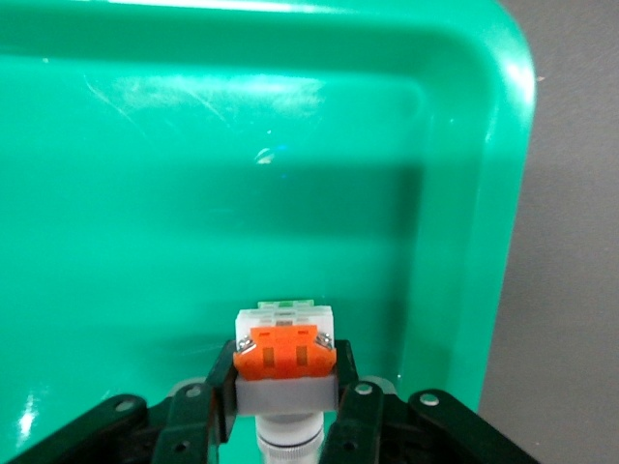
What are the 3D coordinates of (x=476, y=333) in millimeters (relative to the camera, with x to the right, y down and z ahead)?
(62, 37, 142)

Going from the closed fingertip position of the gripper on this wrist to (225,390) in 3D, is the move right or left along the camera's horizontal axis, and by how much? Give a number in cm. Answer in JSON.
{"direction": "left", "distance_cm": 2.0}

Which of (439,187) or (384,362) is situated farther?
(384,362)

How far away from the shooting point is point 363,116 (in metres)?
0.146

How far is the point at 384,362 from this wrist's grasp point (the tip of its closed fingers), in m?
0.047

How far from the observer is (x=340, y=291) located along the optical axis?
16.7cm

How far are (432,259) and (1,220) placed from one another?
0.580 feet

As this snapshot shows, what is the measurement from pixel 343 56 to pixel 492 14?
0.047 meters

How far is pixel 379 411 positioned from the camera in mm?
106

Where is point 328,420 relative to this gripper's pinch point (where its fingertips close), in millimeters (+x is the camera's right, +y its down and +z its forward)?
(18, 26, 14)

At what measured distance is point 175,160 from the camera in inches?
5.84

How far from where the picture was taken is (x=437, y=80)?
5.18 inches

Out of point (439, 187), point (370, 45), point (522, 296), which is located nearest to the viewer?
point (370, 45)

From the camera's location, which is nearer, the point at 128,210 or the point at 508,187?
the point at 508,187

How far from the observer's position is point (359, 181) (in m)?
0.154

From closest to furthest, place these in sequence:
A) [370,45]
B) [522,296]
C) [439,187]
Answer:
[370,45], [439,187], [522,296]

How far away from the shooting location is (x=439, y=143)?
0.144 m

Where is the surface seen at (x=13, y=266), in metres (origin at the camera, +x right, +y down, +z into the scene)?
(-0.127, 0.013, 0.158)

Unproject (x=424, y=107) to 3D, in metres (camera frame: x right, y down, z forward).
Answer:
(0.043, -0.050, 0.144)

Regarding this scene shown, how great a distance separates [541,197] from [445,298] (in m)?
0.063

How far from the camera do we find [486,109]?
12.1 cm

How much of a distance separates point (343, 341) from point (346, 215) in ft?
0.173

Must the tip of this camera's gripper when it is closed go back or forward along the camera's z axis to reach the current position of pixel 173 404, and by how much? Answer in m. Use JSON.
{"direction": "back", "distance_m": 0.051}

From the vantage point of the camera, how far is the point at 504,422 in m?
0.193

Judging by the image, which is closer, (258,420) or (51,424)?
(258,420)

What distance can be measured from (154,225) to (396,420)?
117 mm

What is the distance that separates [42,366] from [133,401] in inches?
3.68
